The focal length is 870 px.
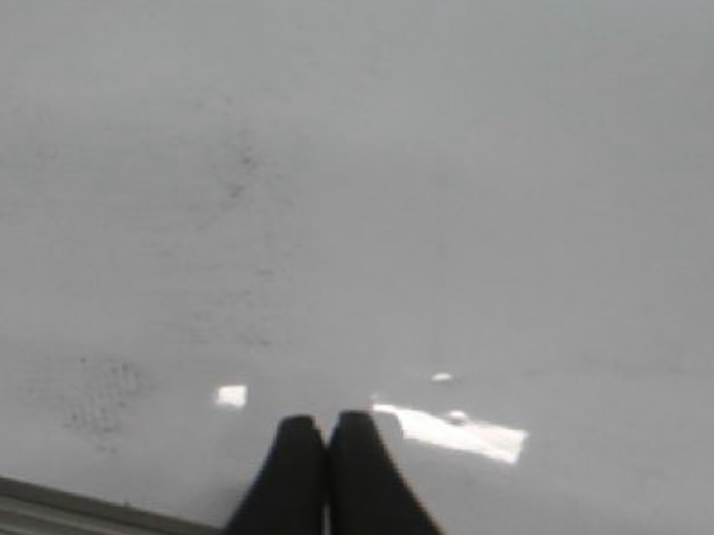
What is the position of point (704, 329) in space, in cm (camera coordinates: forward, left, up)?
(15.2, -5.9, -1.0)

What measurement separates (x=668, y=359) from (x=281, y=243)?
2.71 inches

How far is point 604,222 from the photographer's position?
151mm

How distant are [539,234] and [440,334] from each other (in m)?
0.024

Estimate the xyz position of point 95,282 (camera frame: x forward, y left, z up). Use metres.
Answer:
(0.150, 0.045, -0.003)

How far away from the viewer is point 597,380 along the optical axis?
5.96 inches

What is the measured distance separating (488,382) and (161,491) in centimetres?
5.9

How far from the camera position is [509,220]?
0.151 meters

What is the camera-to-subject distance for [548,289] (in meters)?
0.151

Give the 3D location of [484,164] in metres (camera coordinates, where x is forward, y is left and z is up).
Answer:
(0.151, -0.022, 0.018)

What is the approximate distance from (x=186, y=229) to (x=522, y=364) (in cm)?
6.2

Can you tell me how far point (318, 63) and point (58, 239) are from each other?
0.055 meters

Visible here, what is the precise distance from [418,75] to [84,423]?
0.273 ft

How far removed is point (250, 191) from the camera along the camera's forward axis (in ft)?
0.494

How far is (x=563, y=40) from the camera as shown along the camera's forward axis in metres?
0.151

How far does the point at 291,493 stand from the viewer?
92 mm

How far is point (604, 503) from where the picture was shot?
0.152m

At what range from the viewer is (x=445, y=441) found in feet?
0.496
